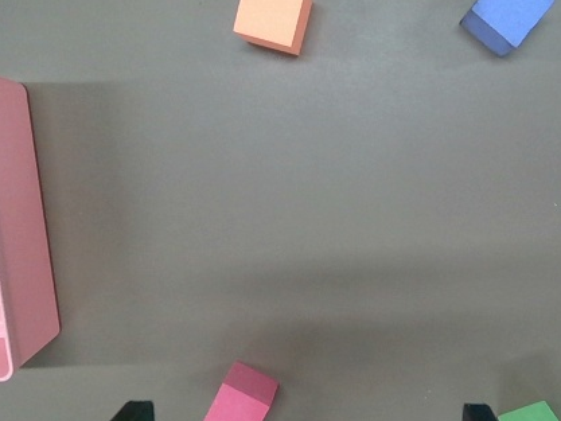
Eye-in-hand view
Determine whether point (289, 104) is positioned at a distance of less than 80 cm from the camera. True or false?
True.

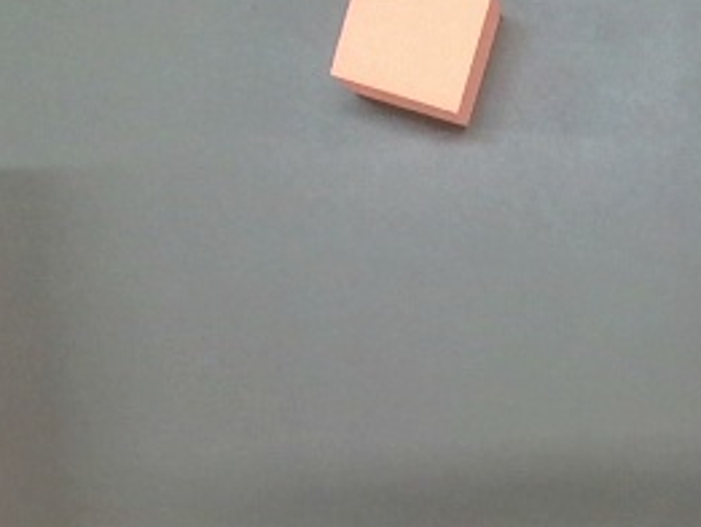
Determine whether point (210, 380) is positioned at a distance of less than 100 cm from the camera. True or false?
True.

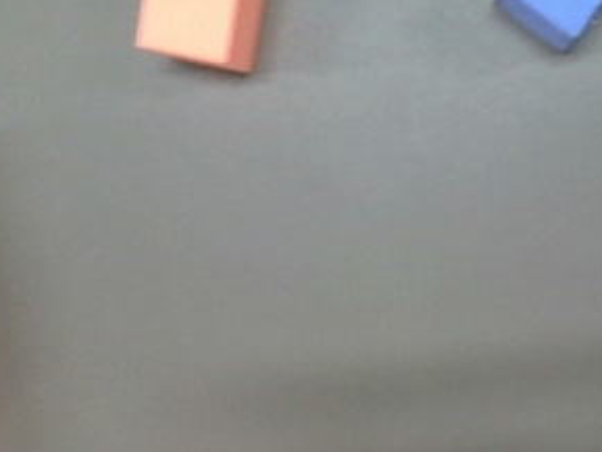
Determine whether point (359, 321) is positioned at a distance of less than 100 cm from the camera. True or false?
True.

